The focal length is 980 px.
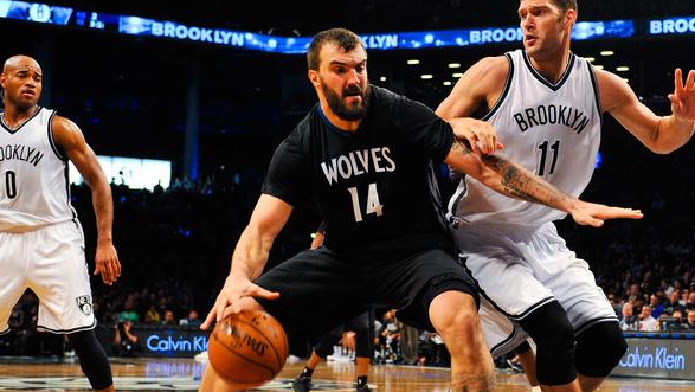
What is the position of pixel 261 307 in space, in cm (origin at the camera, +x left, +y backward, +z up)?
(41, -464, -53)

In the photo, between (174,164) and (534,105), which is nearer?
(534,105)

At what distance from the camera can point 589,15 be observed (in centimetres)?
2780

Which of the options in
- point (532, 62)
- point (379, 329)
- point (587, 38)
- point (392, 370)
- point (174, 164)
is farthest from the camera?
point (174, 164)

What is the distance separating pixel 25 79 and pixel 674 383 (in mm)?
9980

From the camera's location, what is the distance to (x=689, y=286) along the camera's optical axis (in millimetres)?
19378

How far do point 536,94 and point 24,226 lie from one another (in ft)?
11.0

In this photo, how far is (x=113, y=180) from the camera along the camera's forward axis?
30.7 meters

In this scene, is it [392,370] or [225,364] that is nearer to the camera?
[225,364]

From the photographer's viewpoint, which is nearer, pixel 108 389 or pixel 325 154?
pixel 325 154

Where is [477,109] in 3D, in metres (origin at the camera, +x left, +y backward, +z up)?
(-0.69, -5.19, 0.46)

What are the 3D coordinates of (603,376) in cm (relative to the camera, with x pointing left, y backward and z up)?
(-133, -513, -94)

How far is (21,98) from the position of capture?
6.44 metres

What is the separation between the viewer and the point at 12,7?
27013 millimetres

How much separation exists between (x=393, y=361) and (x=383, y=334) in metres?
0.79

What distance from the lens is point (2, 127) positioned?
645 cm

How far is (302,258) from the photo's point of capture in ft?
16.2

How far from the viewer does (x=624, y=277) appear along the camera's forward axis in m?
22.5

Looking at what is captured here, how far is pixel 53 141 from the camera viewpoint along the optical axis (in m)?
6.38

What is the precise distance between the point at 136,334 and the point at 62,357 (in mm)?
1531

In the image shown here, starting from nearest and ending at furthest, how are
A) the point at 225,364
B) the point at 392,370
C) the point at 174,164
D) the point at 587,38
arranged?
the point at 225,364 < the point at 392,370 < the point at 587,38 < the point at 174,164

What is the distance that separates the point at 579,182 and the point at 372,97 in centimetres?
124

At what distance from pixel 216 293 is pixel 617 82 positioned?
74.5 feet
